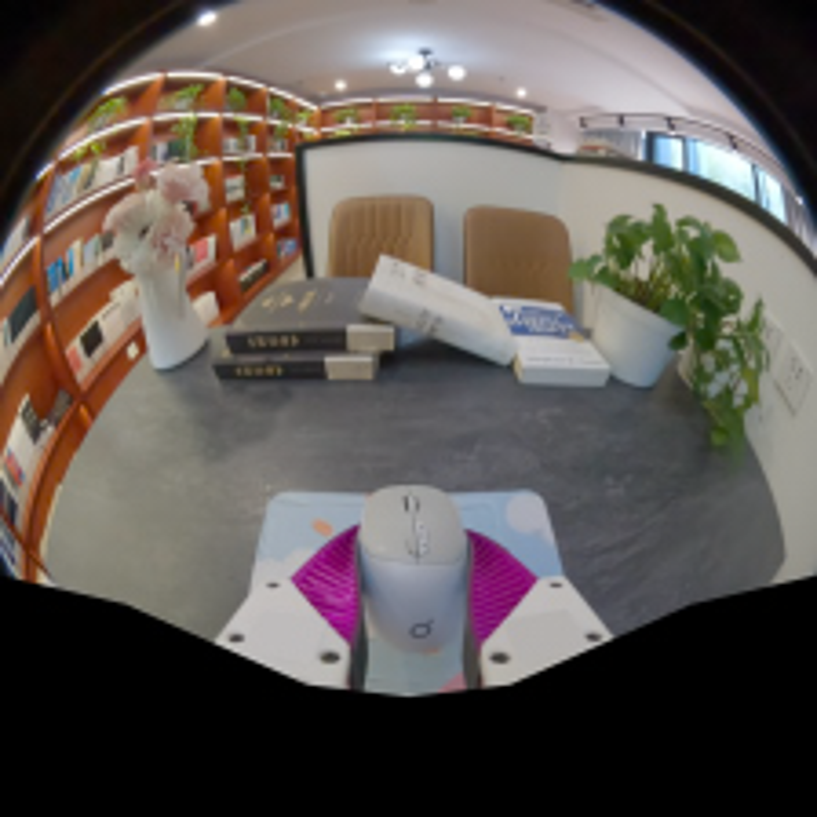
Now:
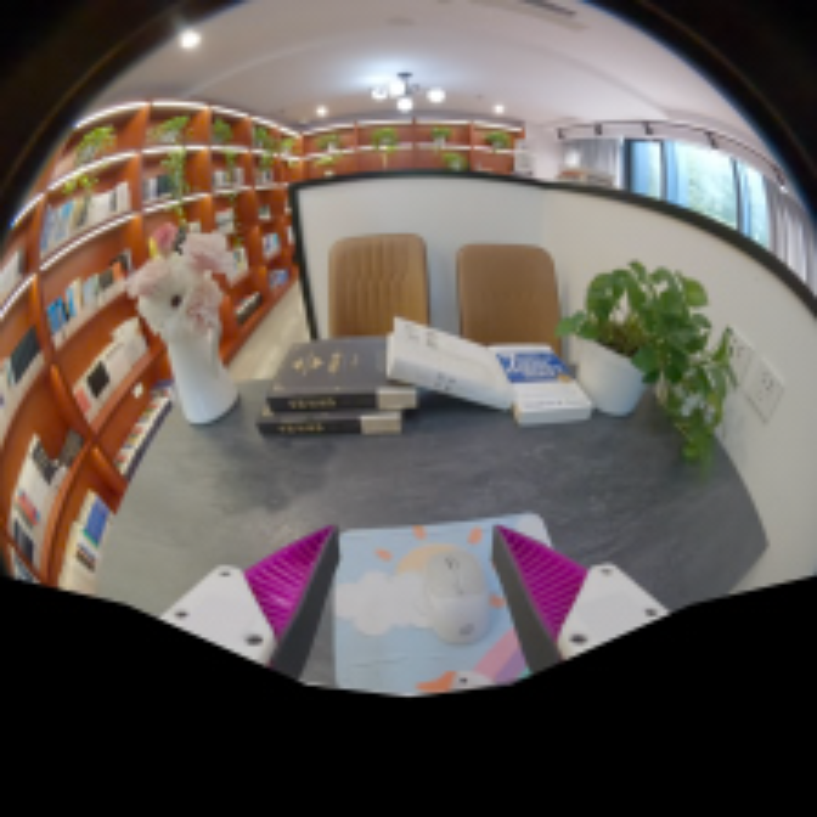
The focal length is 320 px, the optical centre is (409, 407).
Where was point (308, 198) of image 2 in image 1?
[314, 158]
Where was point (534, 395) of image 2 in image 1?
[540, 350]
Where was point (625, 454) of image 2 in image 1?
[647, 430]
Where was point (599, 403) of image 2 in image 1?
[617, 368]
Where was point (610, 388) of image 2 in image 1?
[631, 353]
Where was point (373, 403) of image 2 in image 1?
[343, 343]
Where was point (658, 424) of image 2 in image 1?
[682, 403]
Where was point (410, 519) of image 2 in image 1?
[366, 485]
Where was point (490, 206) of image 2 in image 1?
[504, 174]
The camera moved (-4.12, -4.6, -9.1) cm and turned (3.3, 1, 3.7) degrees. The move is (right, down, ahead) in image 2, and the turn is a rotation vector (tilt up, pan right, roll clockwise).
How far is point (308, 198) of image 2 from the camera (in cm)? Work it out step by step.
In image 1: (314, 158)
Lens distortion: too large to triangulate
Depth: about 113.2 cm
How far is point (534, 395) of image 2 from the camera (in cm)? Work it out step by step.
In image 1: (540, 350)
Lens distortion: too large to triangulate
Depth: about 50.6 cm
